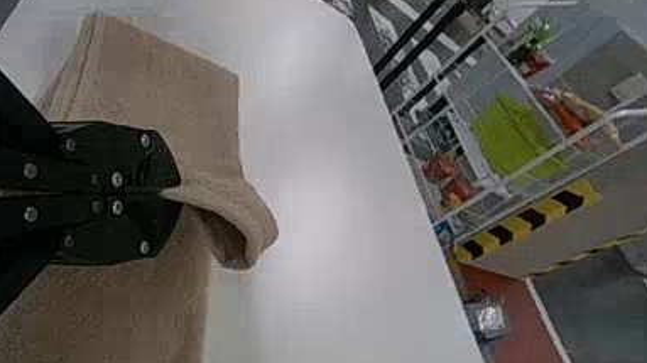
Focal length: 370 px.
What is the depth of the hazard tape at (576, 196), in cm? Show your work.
True size ≈ 79.7 cm
Opposite edges: (457, 256), (591, 189)
Size in the image = √((591 − 457)² + (256 − 189)²) = 150 px
Distance = focal length × true size ÷ size in the image = 370 × 79.7 ÷ 150 = 196.6 cm
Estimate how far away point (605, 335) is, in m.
3.04
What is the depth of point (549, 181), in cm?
147.3
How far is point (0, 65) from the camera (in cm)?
31.4
